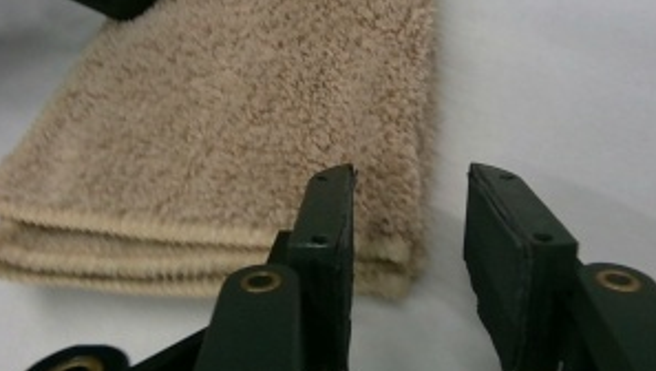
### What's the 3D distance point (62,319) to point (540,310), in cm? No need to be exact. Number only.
13

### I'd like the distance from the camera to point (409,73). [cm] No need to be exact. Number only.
14

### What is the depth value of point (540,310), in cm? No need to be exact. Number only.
7

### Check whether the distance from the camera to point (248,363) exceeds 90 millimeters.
no

